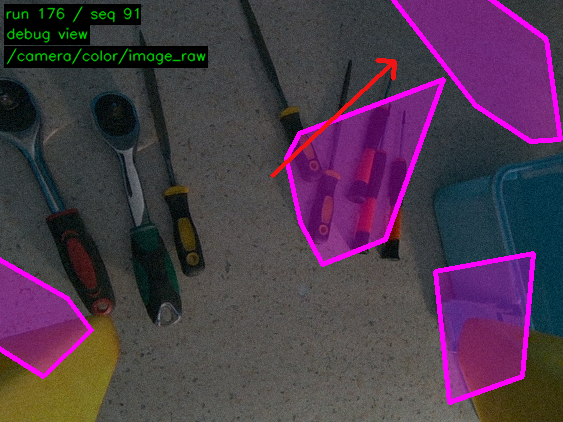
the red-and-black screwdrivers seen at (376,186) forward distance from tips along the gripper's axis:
20.8 centimeters
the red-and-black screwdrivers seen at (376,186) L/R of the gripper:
Right
